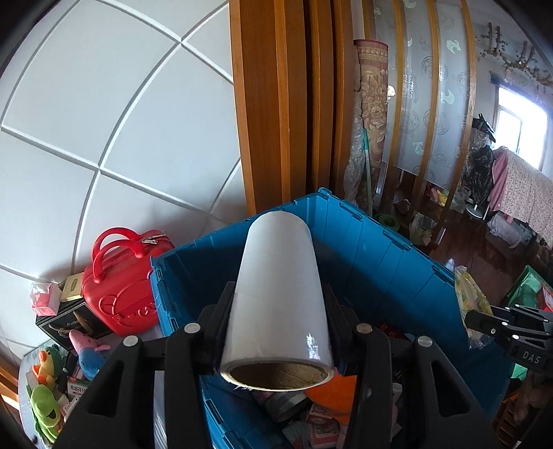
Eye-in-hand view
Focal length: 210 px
Q: Say the depth of the surface at column 390, row 108. I need it in millimetres. Format: JSON
A: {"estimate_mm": 929}
Q: What's the range from the camera to the surface at column 142, row 151? I need it in millimetres. Format: JSON
A: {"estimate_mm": 480}
Q: Can you tell if the surface at column 420, row 246 is more than 600 millimetres away from the camera? Format: JSON
A: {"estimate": true}
Q: Estimate the camera's range to the surface at column 243, row 151. I need it in millimetres. Format: JSON
A: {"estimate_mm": 619}
Q: What depth does the camera see the surface at column 358, row 285 at? I need it in millimetres. Format: JSON
A: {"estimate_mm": 465}
